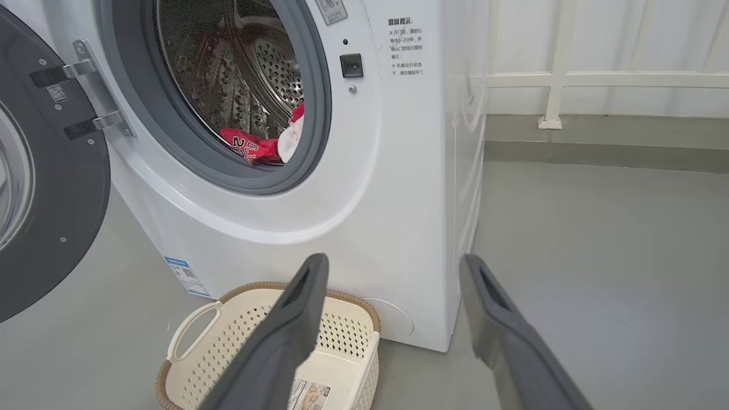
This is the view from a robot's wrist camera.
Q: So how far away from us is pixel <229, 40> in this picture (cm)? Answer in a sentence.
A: I'd estimate 64.0 cm.
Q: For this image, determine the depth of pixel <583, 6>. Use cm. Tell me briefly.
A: 86.0 cm or so.
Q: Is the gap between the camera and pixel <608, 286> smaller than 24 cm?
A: Nope.
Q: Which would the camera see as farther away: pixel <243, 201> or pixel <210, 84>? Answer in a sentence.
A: That would be pixel <210, 84>.
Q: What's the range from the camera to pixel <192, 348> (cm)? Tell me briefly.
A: 47.4 cm, roughly.
